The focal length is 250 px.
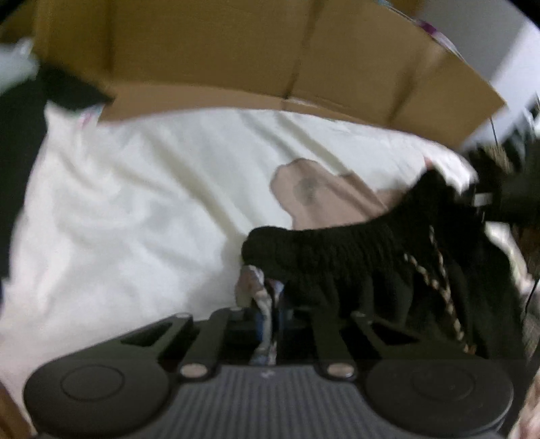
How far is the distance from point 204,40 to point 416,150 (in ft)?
1.306

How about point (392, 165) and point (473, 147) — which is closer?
point (392, 165)

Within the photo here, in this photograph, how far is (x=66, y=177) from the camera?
6.51 inches

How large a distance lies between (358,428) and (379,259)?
173mm

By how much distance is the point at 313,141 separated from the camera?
0.901ft

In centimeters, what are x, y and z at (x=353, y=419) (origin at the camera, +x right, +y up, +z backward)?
(1.8, -3.8, -4.0)

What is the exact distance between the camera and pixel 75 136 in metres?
0.175

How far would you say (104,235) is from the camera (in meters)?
0.162

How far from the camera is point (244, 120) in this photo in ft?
0.887

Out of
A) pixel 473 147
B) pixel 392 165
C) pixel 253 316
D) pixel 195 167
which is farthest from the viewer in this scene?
pixel 473 147

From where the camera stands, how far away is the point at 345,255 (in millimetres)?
187

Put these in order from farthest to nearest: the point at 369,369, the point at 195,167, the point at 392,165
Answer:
the point at 392,165 → the point at 195,167 → the point at 369,369

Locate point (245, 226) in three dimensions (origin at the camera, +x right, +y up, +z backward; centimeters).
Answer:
(-1.9, 1.0, -19.1)

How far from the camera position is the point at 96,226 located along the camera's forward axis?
0.163 metres

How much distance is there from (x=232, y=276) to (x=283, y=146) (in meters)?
0.158

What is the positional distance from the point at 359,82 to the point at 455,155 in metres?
0.281

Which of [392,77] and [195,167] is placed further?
[392,77]

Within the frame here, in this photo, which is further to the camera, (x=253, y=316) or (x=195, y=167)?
(x=195, y=167)

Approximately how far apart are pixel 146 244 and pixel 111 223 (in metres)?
0.037

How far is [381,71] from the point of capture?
14.15 inches

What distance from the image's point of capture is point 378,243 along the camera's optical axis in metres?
0.200

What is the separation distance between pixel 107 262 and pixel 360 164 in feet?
0.943

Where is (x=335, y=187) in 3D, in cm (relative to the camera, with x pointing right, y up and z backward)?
(6.7, 5.2, -24.3)
